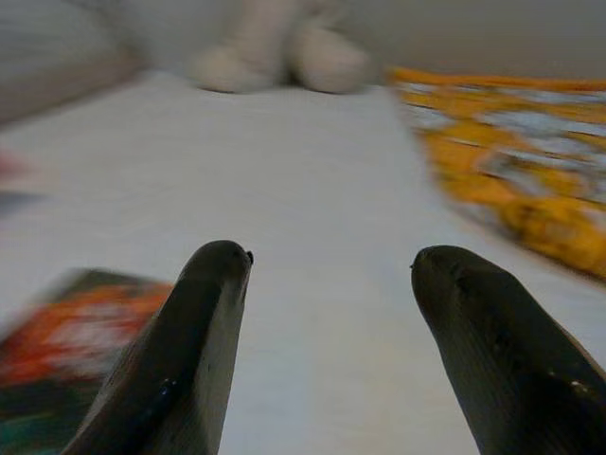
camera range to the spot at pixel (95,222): 44.7 cm
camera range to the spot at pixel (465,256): 8.8 cm
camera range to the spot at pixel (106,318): 30.6 cm
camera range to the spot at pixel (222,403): 7.4 cm
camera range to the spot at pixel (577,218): 38.5 cm
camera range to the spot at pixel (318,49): 94.7 cm
